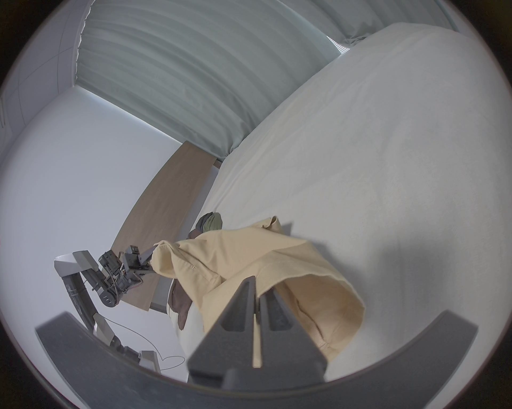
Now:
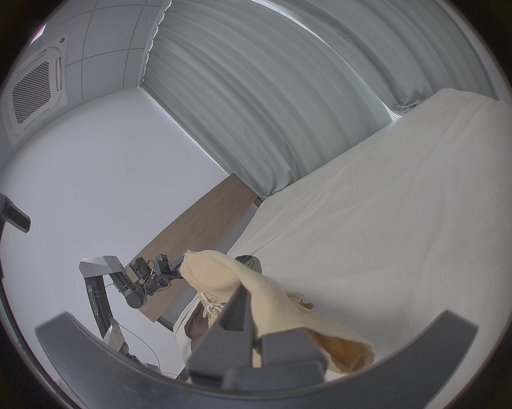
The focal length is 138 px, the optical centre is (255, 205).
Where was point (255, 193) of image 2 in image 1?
[213, 155]
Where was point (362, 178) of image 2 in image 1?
[308, 104]
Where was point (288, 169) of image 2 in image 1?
[240, 121]
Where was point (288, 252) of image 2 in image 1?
[242, 195]
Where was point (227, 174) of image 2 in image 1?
[180, 143]
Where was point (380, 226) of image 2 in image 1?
[327, 134]
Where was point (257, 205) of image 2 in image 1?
[217, 167]
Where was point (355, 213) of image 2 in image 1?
[301, 134]
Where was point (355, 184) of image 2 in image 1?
[302, 111]
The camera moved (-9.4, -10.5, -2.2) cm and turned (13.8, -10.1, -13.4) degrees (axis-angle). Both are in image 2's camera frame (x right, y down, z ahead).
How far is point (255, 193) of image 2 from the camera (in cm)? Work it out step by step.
In image 1: (213, 155)
Lens distortion: small
Corrected for the turn = (213, 155) rotated by (-13.8, 10.1, 13.4) degrees = (248, 186)
Shift in x = 248 - 255 = -7 px, too small to triangulate
Depth ≈ 158.0 cm
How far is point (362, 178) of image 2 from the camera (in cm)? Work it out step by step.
In image 1: (308, 104)
Lens distortion: too large to triangulate
Depth ≈ 50.1 cm
